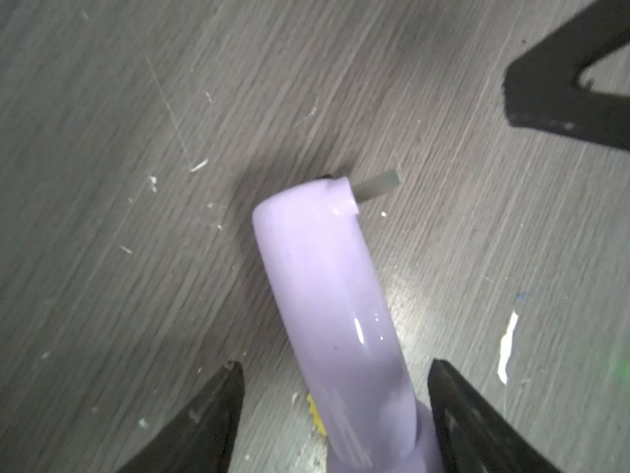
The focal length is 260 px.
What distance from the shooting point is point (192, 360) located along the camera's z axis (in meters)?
0.110

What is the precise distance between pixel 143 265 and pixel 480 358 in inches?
6.23

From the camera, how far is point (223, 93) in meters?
0.110

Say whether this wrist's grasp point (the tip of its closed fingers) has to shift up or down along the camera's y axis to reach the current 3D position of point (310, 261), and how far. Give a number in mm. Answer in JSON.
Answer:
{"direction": "up", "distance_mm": 40}

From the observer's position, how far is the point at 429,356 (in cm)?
12.5

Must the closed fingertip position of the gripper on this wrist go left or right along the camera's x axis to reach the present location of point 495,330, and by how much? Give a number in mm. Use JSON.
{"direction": "right", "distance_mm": 86}

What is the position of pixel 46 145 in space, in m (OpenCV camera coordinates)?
(-0.097, -0.031, 0.102)

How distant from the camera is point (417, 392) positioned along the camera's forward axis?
124 millimetres

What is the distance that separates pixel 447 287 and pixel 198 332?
113 millimetres

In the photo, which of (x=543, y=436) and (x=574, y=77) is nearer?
(x=574, y=77)

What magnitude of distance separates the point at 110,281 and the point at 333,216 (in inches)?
3.47

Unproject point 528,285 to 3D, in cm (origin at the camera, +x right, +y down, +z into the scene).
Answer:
(11.4, 2.4, 13.3)

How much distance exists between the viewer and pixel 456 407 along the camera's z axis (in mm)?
75

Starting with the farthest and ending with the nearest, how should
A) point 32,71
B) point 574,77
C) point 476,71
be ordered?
point 476,71
point 32,71
point 574,77

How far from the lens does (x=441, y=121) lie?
12.4 centimetres

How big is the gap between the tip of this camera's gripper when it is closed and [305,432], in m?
0.038

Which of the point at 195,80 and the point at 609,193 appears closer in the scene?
the point at 195,80

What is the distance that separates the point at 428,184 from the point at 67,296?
0.153m

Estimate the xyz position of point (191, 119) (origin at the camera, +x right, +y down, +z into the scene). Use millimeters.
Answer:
(-49, -44, 108)

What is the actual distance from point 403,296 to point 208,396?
3.38 inches

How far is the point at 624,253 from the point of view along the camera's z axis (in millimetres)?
143

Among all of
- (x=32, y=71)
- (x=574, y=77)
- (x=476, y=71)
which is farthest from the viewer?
(x=476, y=71)

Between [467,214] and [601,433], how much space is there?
144 mm

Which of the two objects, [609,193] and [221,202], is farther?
[609,193]

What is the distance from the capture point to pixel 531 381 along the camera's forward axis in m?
0.134

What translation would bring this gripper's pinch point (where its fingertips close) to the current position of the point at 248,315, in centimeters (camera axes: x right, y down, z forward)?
(-3.4, -1.7, 1.6)

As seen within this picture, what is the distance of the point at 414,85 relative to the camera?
122 mm
